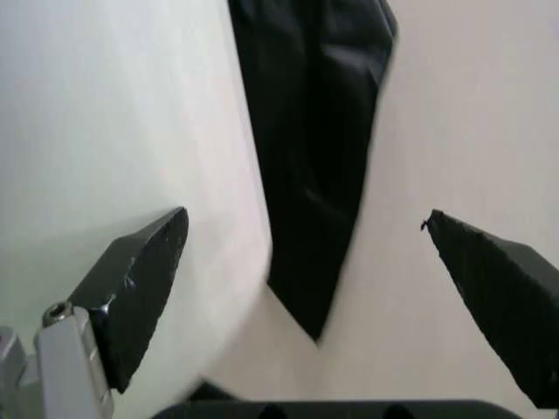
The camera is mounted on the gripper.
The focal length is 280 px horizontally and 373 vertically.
the surface at (424, 154) depth: 329 mm
the surface at (367, 366) z distance from camera: 381 mm
the surface at (392, 149) z-depth: 338 mm
the surface at (476, 197) depth estimate: 321 mm
sensor-to-surface at (251, 351) distance: 430 mm
depth reading for the surface at (417, 211): 339 mm
